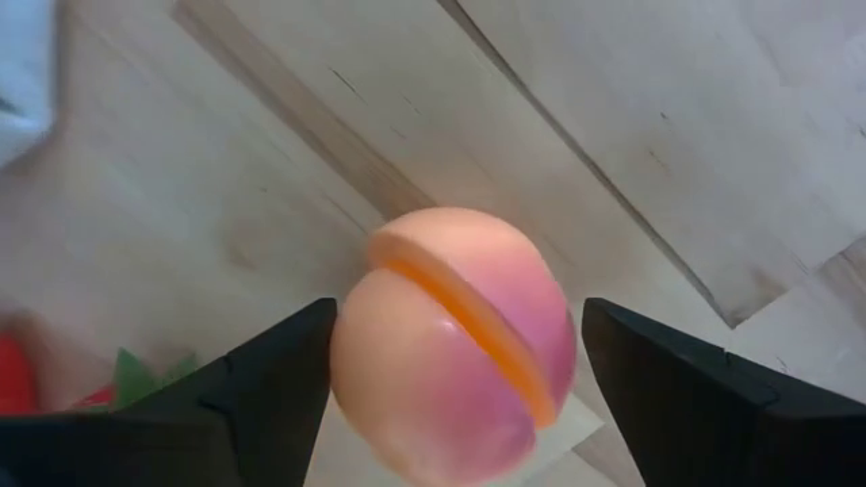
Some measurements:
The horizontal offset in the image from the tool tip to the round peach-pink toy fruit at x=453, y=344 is 0.006 meters left.
